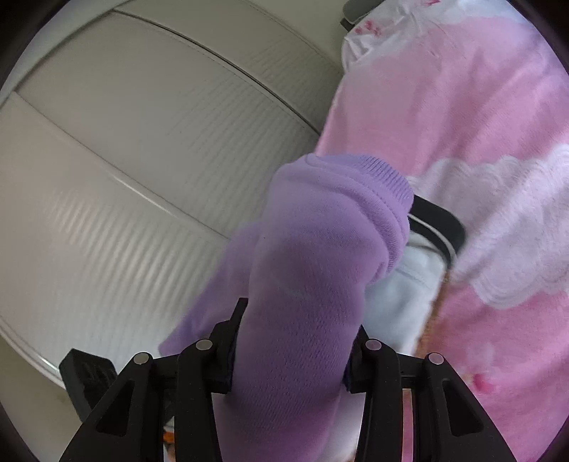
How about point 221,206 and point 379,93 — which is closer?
point 379,93

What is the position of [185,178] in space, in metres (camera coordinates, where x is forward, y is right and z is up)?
(0.765, -0.398, 0.258)

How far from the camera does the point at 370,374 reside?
2.67 inches

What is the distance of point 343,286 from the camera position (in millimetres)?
77

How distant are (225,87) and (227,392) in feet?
3.881

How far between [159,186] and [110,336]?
0.613 meters

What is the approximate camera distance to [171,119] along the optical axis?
28.45 inches

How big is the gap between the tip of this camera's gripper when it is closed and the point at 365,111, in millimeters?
313

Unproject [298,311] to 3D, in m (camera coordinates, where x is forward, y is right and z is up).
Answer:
(0.075, 0.004, -0.024)

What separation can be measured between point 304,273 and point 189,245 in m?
0.786

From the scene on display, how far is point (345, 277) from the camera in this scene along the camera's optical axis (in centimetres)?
7.9

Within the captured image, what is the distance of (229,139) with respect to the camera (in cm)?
87.2

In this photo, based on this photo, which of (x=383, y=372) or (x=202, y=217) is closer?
(x=383, y=372)

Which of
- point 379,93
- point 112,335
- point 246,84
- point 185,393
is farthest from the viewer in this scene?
point 246,84

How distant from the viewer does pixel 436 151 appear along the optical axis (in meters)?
0.170

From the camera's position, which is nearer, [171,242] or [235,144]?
[171,242]

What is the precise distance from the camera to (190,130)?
2.529ft

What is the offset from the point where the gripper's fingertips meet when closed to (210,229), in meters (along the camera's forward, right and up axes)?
(0.692, -0.300, 0.095)

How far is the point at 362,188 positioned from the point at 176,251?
0.790 meters

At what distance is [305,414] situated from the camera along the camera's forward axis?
6.4cm

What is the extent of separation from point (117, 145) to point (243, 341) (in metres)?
0.932

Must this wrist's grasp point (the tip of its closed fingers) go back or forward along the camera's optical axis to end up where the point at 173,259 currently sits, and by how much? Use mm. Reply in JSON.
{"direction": "forward", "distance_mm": 605}

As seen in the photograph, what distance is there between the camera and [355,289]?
3.09 inches

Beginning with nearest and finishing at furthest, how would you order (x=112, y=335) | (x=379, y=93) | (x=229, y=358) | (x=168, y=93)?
(x=229, y=358), (x=379, y=93), (x=112, y=335), (x=168, y=93)

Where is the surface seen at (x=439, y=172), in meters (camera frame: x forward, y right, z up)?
(0.165, 0.148, 0.069)

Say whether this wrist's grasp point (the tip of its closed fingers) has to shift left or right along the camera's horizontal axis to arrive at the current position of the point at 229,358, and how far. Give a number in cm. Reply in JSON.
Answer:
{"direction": "left", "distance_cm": 2.3}

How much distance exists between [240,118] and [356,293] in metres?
1.059
